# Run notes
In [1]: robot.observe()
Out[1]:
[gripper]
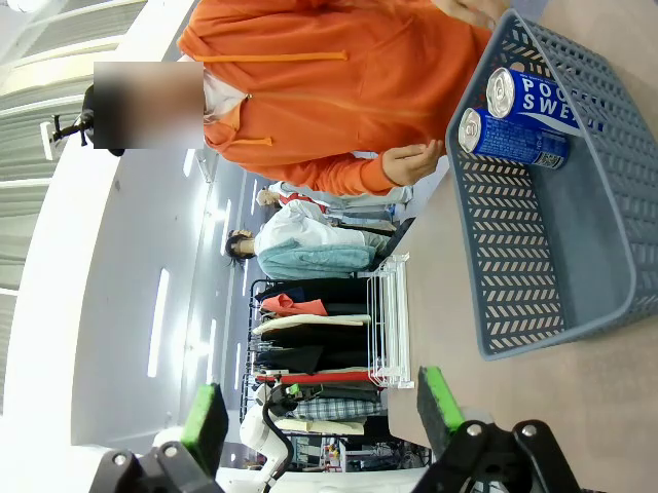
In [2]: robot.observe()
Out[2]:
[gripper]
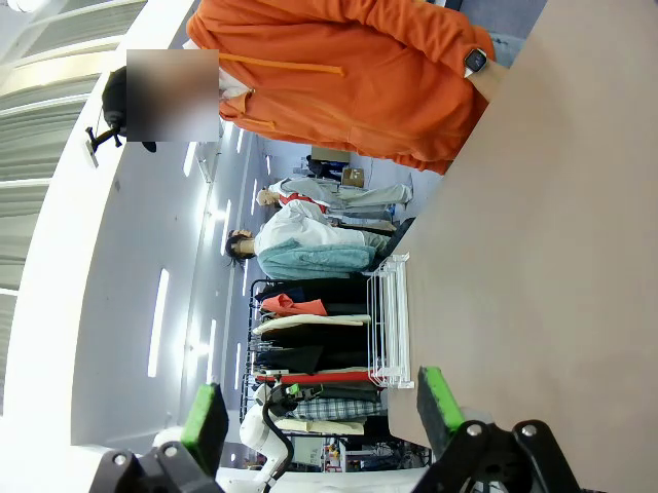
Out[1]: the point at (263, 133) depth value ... 70.6cm
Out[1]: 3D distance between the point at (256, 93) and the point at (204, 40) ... 15.0cm
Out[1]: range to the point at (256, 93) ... 65.6cm
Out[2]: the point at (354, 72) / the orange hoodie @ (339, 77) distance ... 3.0cm
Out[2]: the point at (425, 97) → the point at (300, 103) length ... 25.2cm
